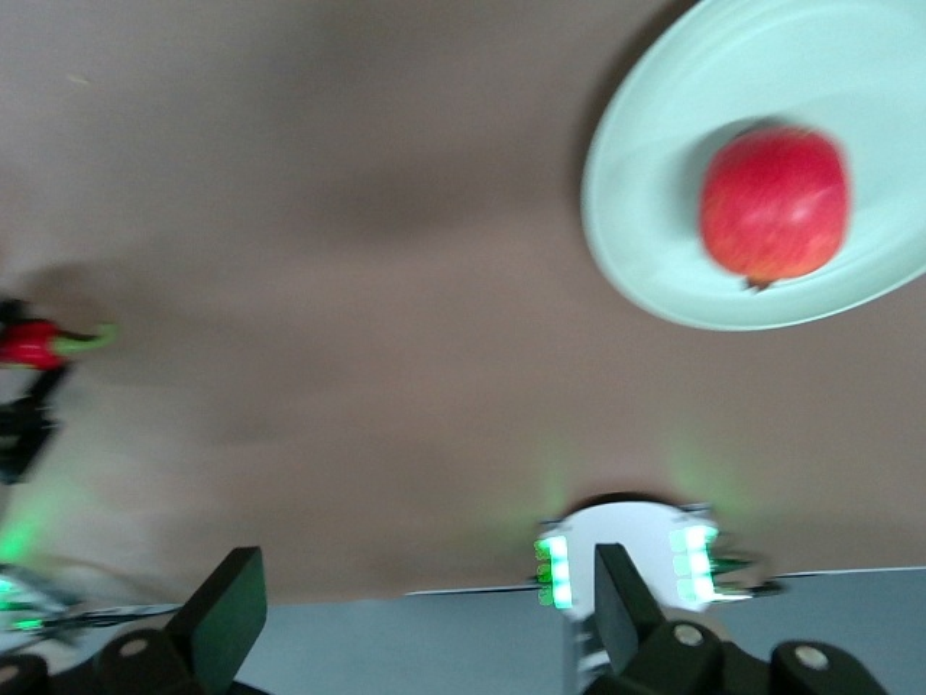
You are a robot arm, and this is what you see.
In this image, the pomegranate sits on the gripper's right.
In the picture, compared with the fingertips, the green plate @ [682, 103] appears higher.
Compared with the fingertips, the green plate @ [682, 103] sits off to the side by 12.6 centimetres to the right.
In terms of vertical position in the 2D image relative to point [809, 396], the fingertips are further down.
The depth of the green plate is 29.4 centimetres.
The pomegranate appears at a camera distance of 26.3 centimetres.
